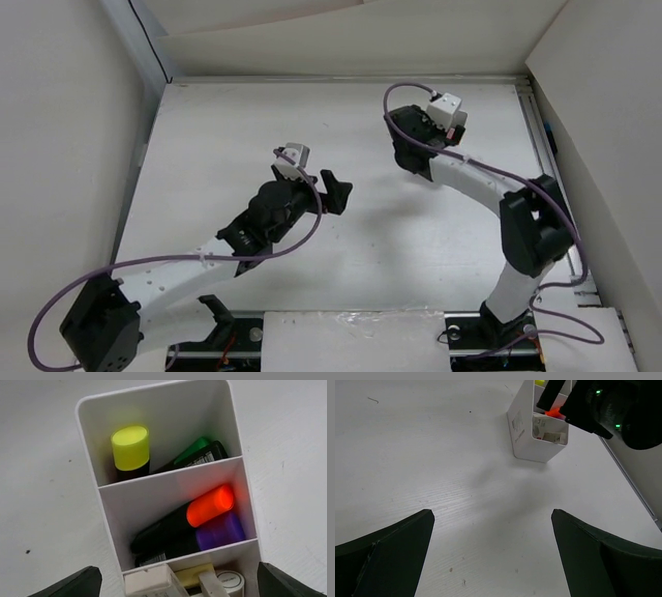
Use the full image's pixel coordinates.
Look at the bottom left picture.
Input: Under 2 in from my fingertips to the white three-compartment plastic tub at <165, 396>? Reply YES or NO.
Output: NO
